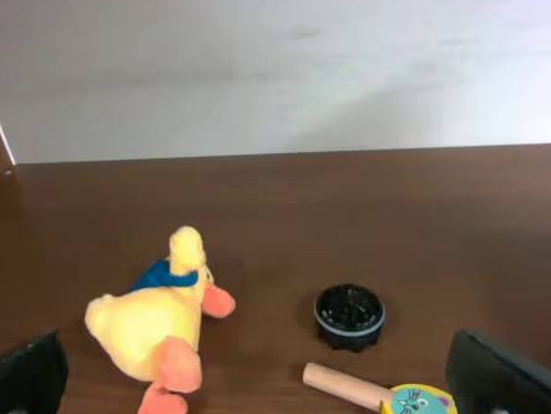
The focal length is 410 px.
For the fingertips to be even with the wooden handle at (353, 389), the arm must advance 4.4 inches.
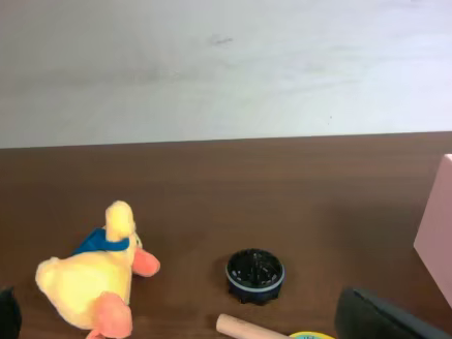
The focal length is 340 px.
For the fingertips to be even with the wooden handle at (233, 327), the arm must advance 4.8 inches.
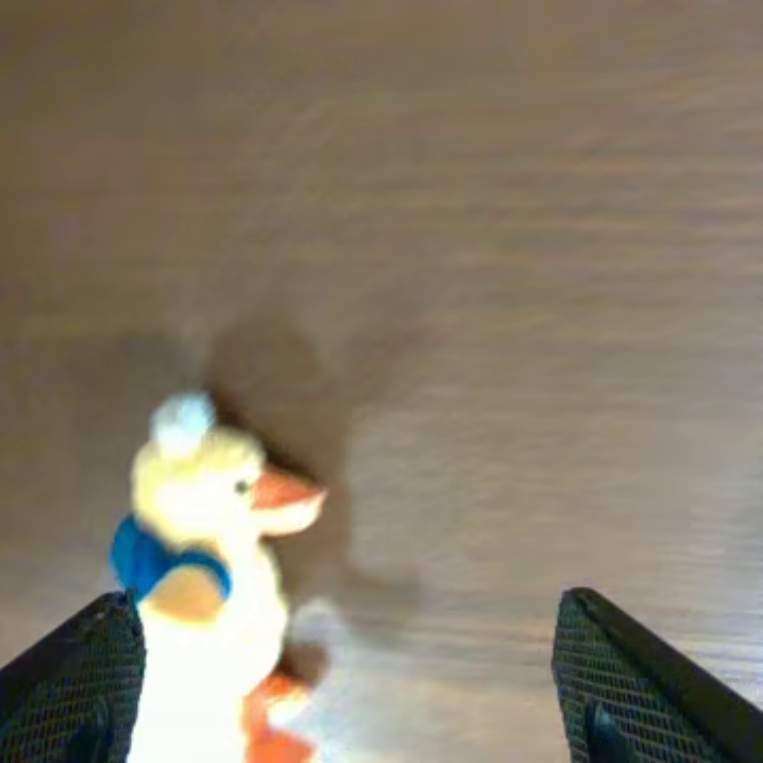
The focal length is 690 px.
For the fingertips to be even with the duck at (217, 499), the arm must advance 5.4 inches.
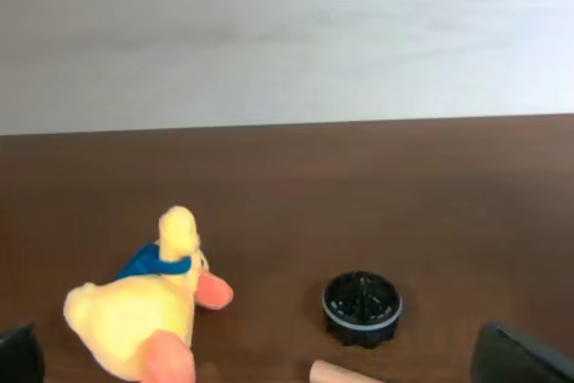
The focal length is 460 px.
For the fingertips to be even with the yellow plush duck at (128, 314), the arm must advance 5.4 inches.
